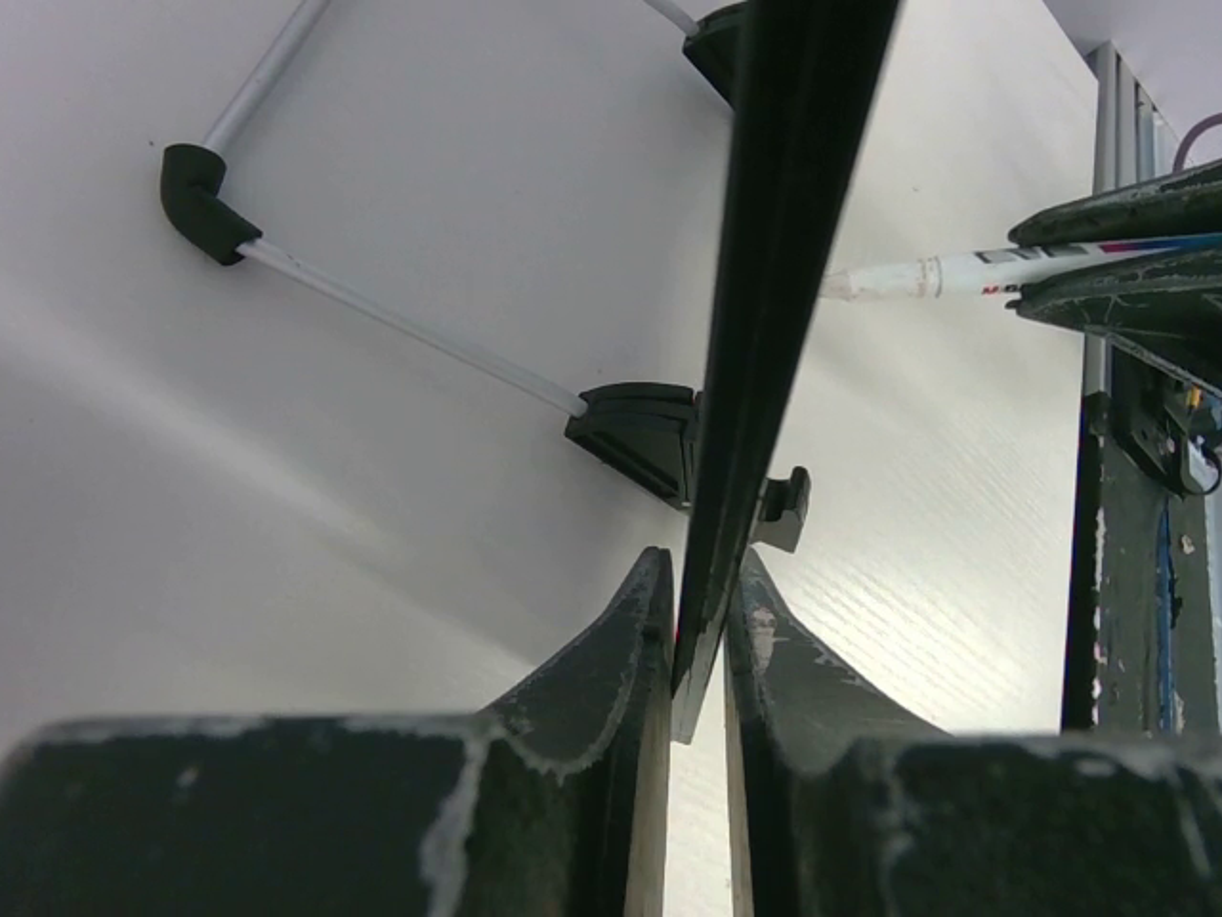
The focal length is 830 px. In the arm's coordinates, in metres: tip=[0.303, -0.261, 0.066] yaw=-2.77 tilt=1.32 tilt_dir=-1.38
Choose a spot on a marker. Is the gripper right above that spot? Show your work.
Marker: at (978, 272)
Going straight down, the gripper lands at: (549, 618)
Offset right in the image ~ 0.059 m
Offset up in the image ~ 0.071 m
Image right, in the arm's axes = (cos(yaw), sin(yaw)) = (cos(-2.77), sin(-2.77)) = (-0.932, -0.363)
Image up, in the arm's axes = (-sin(yaw), cos(yaw)) = (0.363, -0.932)
Move = offset right * image right + offset up * image up = 0.059 * (-0.932, -0.363) + 0.071 * (0.363, -0.932) = (-0.029, -0.088) m
New position = tip + move = (0.303, -0.261) + (-0.029, -0.088) = (0.274, -0.349) m
Distance to move = sqrt((-0.029)**2 + (-0.088)**2) = 0.093 m
Lined up (within 0.02 m)? 0.093 >= 0.02, so no
